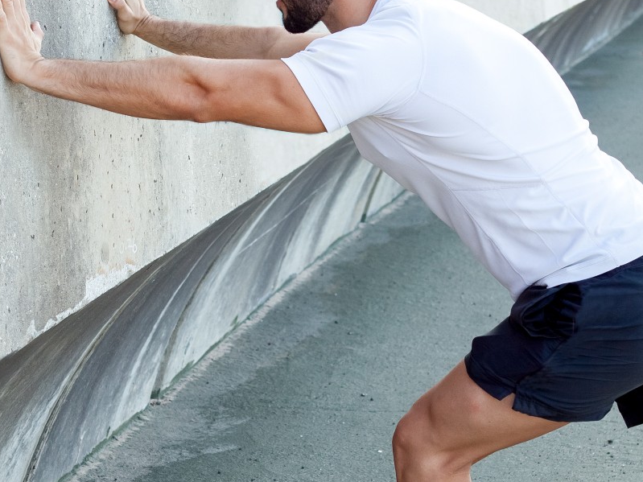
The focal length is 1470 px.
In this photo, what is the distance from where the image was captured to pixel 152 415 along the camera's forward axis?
5043 millimetres

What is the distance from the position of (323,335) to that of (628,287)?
3214 millimetres

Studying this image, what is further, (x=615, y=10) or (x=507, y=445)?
(x=615, y=10)

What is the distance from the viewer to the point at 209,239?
15.6ft

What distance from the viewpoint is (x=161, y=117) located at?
9.39 feet

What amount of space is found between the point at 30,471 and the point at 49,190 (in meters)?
1.23

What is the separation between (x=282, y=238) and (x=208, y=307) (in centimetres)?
80

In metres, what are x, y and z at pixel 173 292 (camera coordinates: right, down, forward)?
(-0.48, 0.17, 4.82)

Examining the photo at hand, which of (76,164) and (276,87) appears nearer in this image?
(276,87)

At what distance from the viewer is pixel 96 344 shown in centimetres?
430

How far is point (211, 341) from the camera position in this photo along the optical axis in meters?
5.69

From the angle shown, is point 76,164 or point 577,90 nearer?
point 76,164

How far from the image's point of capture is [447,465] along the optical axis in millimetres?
2969

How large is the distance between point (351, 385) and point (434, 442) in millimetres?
2447

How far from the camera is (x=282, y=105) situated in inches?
106

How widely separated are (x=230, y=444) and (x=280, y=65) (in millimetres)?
2358

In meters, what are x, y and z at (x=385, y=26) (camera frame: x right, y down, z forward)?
(0.12, -0.39, 2.71)

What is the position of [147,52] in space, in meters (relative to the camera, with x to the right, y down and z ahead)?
(-0.44, -0.48, 3.82)

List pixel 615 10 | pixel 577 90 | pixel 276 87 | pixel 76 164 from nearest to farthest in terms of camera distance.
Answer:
pixel 276 87
pixel 76 164
pixel 577 90
pixel 615 10

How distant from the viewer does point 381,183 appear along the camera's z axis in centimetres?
792

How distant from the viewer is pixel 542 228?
9.21 ft

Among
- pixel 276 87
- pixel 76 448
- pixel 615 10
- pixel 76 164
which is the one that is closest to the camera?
pixel 276 87

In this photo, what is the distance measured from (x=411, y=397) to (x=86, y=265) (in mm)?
2063
